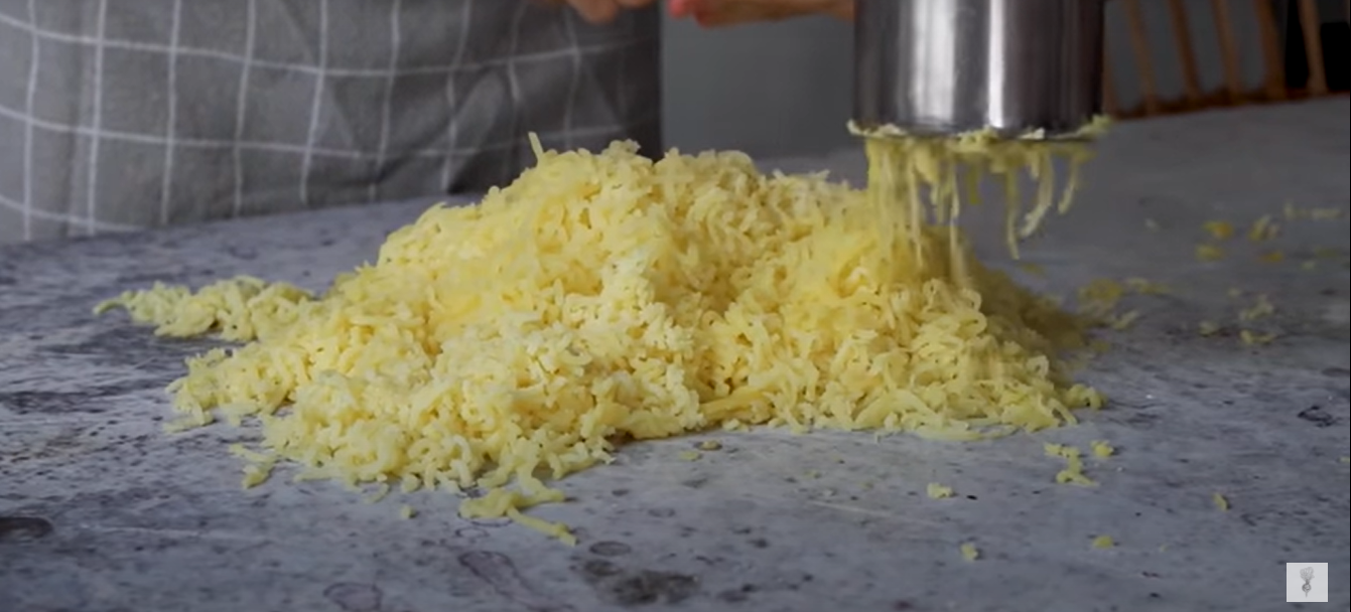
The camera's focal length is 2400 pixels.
How far does the pile of riced potato extend at its longest (centimetres)?
32.0 cm

What's the depth of the pile of riced potato in this frame (centimetres)?
77.2 cm

